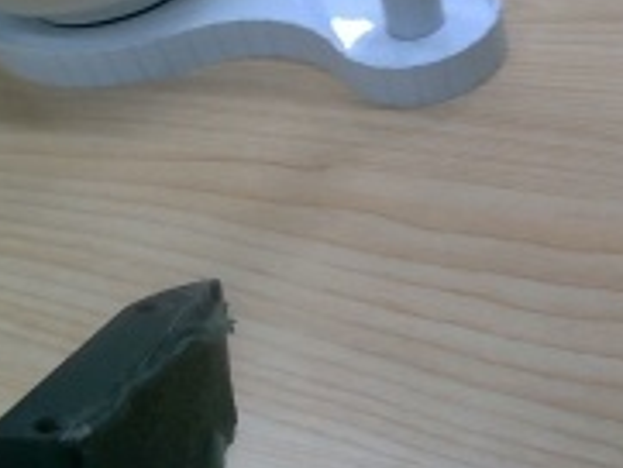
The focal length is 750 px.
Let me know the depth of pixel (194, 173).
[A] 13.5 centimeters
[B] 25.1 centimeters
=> B
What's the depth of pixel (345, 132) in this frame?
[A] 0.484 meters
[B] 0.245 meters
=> B
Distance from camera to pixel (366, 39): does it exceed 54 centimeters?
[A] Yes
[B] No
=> B
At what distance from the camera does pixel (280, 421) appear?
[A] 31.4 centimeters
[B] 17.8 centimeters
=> B
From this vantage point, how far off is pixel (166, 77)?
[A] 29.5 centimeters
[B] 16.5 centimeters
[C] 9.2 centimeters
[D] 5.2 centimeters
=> A
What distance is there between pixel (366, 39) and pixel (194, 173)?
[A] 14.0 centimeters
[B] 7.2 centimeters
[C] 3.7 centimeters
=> B
